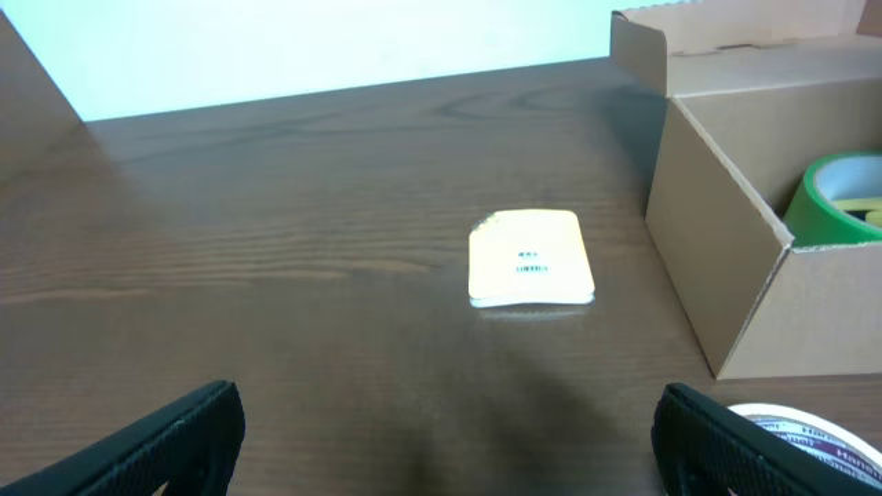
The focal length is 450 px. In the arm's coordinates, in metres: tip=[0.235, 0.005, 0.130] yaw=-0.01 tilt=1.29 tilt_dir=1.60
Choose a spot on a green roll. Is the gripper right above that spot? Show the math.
Green roll: pixel (842, 193)
Where the gripper would land: below the image
Error right in the image: about 0.244 m
Error up in the image: about 0.189 m
Image right, in the arm's axes = (cos(yaw), sin(yaw)) = (cos(-0.01), sin(-0.01)) = (1.000, -0.010)
Image up, in the arm's axes = (-sin(yaw), cos(yaw)) = (0.010, 1.000)
Move = error right * image right + error up * image up = 0.244 * (1.000, -0.010) + 0.189 * (0.010, 1.000) = (0.246, 0.187) m
New position = tip + move = (0.235, 0.005) + (0.246, 0.187) = (0.481, 0.192) m
Distance to move = sqrt(0.246^2 + 0.187^2) = 0.309 m
Lined up (within 0.02 m)? 0.309 >= 0.02, so no
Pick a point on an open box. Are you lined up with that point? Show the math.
Open box: pixel (710, 262)
Where the gripper would land: below the image
Error right in the image: about 0.128 m
Error up in the image: about 0.119 m
Image right, in the arm's axes = (cos(yaw), sin(yaw)) = (cos(-0.01), sin(-0.01)) = (1.000, -0.010)
Image up, in the arm's axes = (-sin(yaw), cos(yaw)) = (0.010, 1.000)
Move = error right * image right + error up * image up = 0.128 * (1.000, -0.010) + 0.119 * (0.010, 1.000) = (0.129, 0.118) m
New position = tip + move = (0.235, 0.005) + (0.129, 0.118) = (0.364, 0.123) m
Distance to move = sqrt(0.129^2 + 0.118^2) = 0.175 m
Lined up (within 0.02 m)? 0.175 >= 0.02, so no
